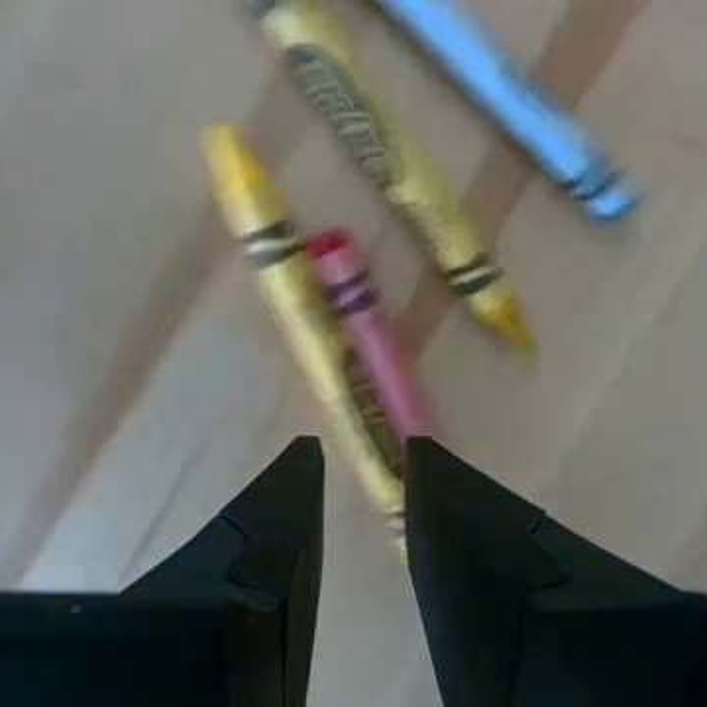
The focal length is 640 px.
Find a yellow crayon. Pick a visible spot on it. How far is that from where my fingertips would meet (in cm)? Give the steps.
Where the fingertips would meet: at (369, 470), depth ≈ 11.0 cm
Yellow crayon: at (303, 32), depth ≈ 10.6 cm
Ahead = object depth - fingertip depth = 10.6 - 11.0 = -0.4 cm
Right of the fingertips ≈ -1.1 cm
Down from the fingertips ≈ -7.4 cm
Total distance = sqrt(ahead^2 + right^2 + down^2) = sqrt((-0.4)^2 + (-1.1)^2 + (-7.4)^2) = 7.5 cm
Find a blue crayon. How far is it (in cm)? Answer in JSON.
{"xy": [535, 130], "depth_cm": 11.8}
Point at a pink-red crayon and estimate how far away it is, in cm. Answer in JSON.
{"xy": [334, 252], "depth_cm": 11.2}
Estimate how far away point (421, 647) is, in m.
0.143
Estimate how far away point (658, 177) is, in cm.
13.4
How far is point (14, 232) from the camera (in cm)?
10.4
